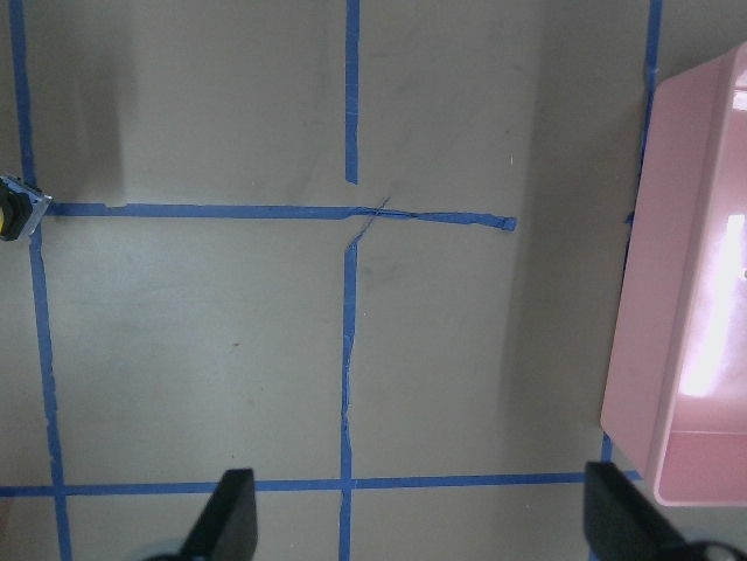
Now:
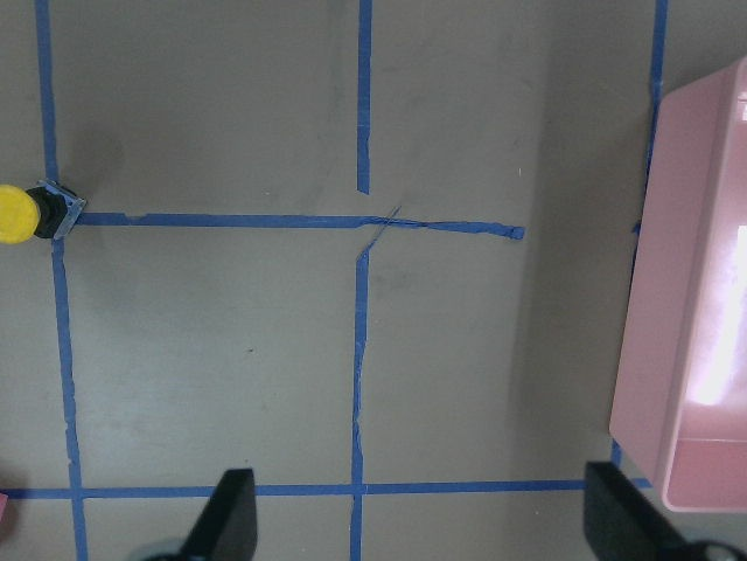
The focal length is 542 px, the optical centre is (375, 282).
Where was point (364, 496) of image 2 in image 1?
[354, 490]
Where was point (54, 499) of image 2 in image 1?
[36, 497]
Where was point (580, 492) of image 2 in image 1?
[573, 487]
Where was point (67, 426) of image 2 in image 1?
[48, 422]
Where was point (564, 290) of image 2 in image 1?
[556, 282]
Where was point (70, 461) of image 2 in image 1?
[52, 457]
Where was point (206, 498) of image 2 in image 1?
[197, 496]
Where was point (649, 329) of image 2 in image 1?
[642, 321]
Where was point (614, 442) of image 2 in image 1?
[605, 435]
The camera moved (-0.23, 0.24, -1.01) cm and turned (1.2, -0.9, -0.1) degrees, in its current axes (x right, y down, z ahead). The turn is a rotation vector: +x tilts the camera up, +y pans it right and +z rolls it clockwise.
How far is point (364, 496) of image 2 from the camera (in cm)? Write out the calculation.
Same point in image 1: (354, 490)
Lens distortion: small
With the camera's turn undone = (354, 490) rotated by (-1.2, 0.9, 0.1) degrees = (362, 503)
Parallax in y = 503 - 496 = 7 px, too small to triangulate
Depth ~ 48.2 cm
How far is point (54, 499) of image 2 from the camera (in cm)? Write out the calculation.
Same point in image 1: (36, 497)
Lens distortion: small
With the camera's turn undone = (36, 497) rotated by (-1.2, 0.9, 0.1) degrees = (45, 508)
Parallax in x = 45 - 54 = -9 px, too small to triangulate
Depth ~ 46.5 cm
